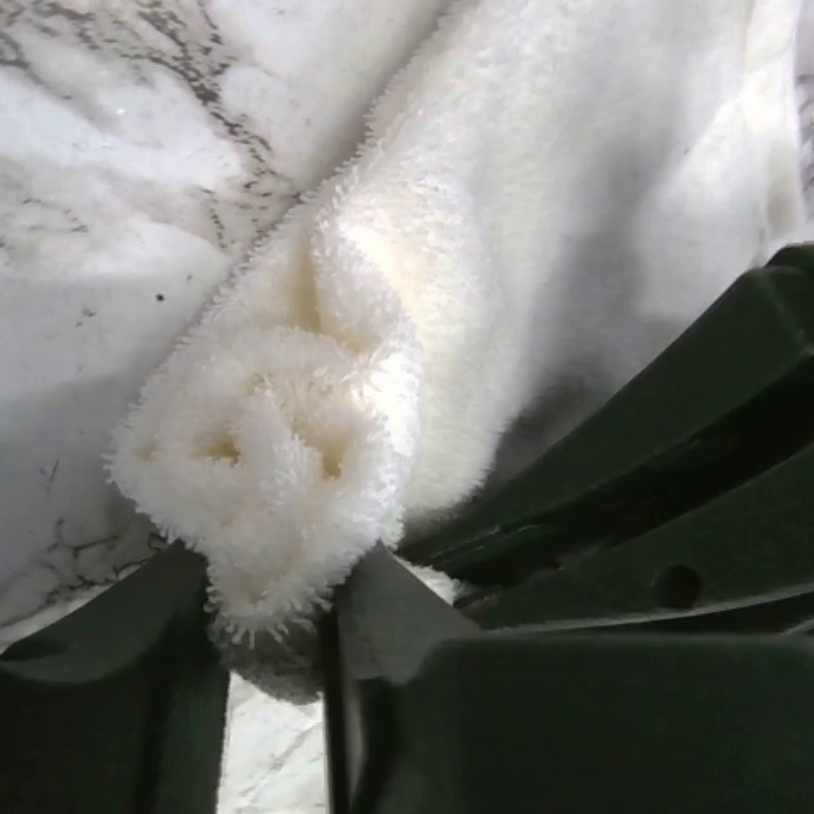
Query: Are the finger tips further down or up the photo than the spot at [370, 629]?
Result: up
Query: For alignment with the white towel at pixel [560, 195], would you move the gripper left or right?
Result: right
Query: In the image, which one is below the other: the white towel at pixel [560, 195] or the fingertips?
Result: the fingertips
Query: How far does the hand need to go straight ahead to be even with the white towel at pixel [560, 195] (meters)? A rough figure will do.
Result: 0.06
